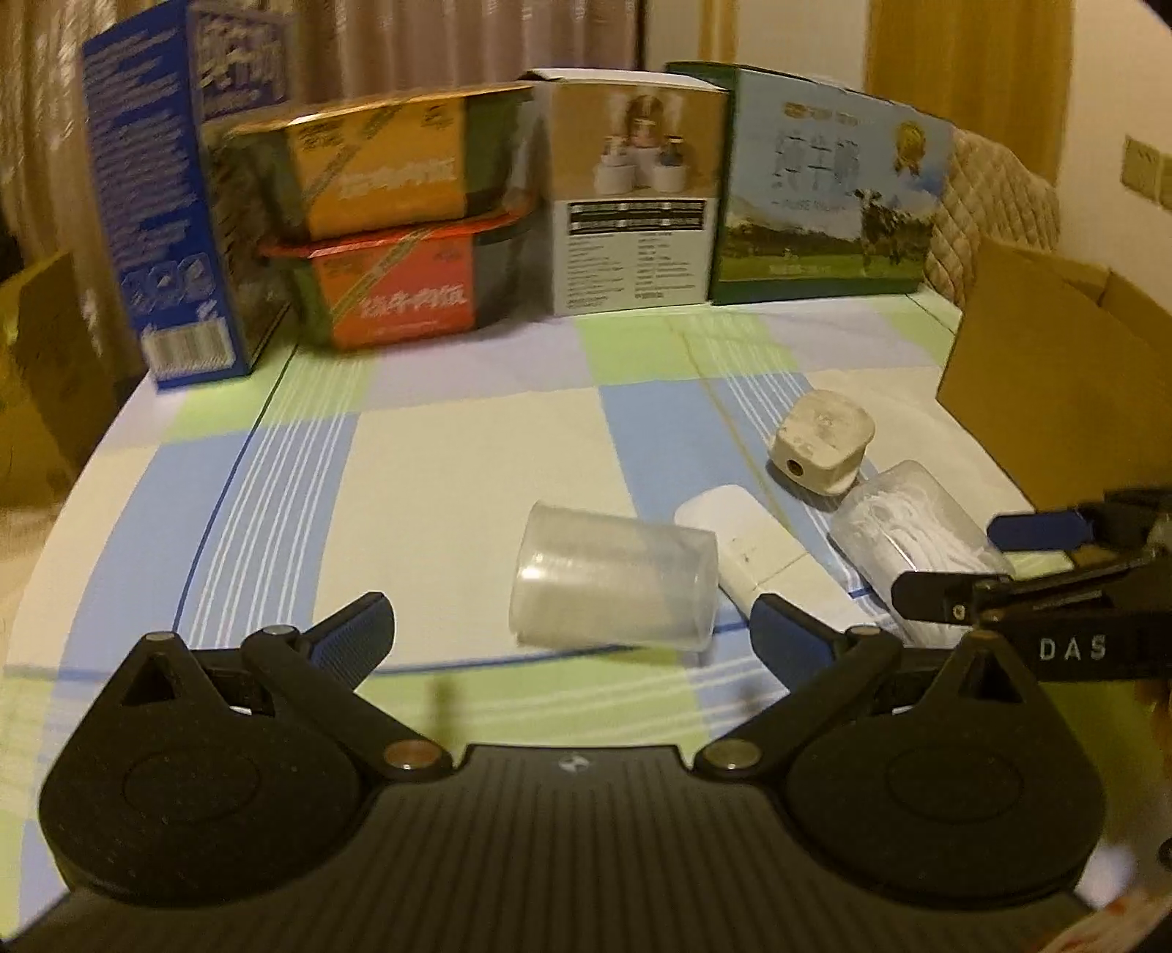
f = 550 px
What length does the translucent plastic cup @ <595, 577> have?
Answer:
Roughly 7.3 centimetres
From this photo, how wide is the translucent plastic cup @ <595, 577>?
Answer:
Roughly 4.8 centimetres
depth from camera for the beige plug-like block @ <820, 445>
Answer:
Roughly 23.8 centimetres
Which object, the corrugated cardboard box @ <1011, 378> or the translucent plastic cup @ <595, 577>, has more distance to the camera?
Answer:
The corrugated cardboard box
